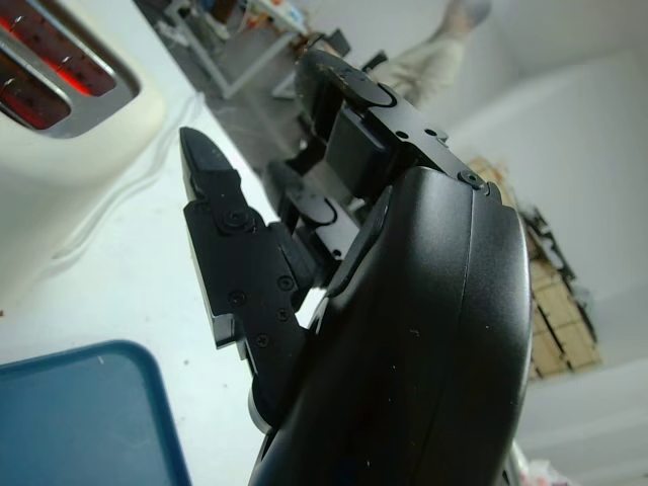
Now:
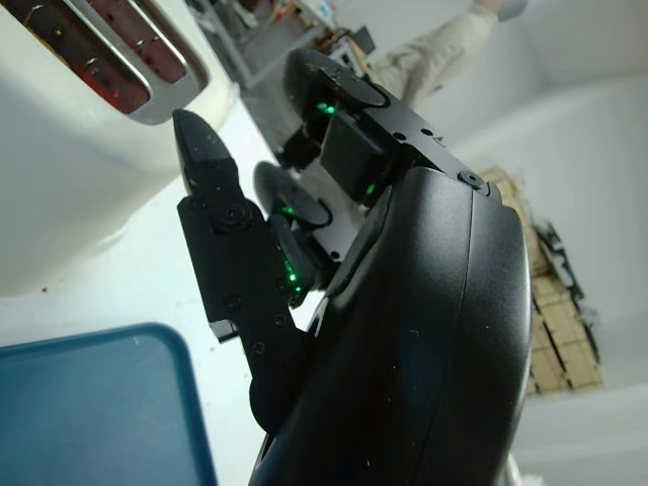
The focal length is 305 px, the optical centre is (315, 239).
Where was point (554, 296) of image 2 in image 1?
[546, 279]
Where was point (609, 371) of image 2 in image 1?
[606, 349]
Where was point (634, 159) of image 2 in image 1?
[612, 139]
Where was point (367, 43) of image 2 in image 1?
[342, 45]
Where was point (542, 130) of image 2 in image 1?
[520, 117]
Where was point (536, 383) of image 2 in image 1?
[536, 367]
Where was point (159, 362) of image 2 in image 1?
[127, 380]
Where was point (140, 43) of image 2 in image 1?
[65, 60]
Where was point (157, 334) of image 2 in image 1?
[124, 352]
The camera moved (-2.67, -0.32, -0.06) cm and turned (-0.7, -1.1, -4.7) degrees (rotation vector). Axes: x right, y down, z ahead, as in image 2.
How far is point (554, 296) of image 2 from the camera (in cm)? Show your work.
Match in image 1: (546, 279)
Lens distortion: small
With the camera's turn undone = (546, 279) rotated by (0.7, 1.1, 4.7) degrees = (551, 295)
Parallax in x = 551 - 554 = -3 px, too small to triangulate
Depth by eye ≈ 238.4 cm
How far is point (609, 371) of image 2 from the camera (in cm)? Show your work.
Match in image 1: (606, 349)
Lens distortion: too large to triangulate
Depth by eye ≈ 244.4 cm
